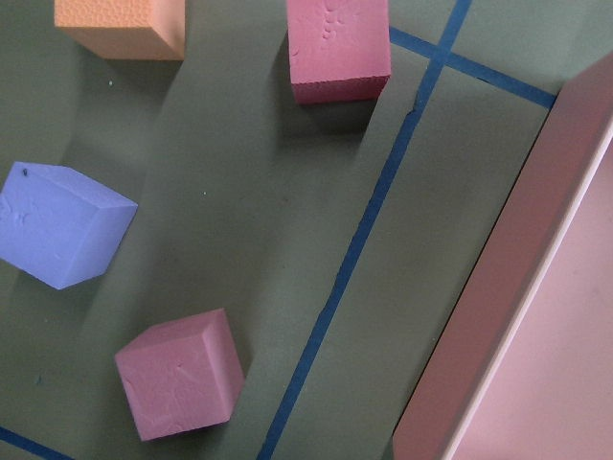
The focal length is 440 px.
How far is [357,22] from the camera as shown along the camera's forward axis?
10.23 inches

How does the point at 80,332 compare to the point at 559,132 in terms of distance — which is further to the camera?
the point at 80,332

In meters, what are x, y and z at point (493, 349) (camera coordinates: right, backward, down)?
(0.098, -0.233, 0.063)

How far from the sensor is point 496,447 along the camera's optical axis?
331 mm

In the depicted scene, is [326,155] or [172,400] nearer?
[172,400]

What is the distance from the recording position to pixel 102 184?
1.081 ft

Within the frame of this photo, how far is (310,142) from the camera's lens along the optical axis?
0.322 m

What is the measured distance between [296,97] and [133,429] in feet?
0.914

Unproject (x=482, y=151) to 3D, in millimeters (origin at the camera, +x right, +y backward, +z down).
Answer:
(125, -318, -55)

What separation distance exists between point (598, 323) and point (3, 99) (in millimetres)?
468

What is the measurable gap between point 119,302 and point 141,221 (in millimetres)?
64

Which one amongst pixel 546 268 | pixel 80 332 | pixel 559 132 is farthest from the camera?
pixel 80 332

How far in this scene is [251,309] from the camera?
332 millimetres

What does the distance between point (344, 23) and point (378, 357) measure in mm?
231

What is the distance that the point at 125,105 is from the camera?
12.79 inches

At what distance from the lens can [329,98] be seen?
30.5cm

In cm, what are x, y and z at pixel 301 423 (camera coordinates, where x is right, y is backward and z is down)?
(-0.5, -33.7, 14.8)

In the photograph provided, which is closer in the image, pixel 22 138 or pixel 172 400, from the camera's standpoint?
pixel 172 400

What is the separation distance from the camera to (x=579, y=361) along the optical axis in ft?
1.064

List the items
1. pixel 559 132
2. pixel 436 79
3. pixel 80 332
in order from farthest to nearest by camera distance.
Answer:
pixel 80 332 > pixel 436 79 > pixel 559 132

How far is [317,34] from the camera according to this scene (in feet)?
0.858

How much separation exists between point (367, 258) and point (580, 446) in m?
0.213

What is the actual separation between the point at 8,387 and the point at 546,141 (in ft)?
1.428
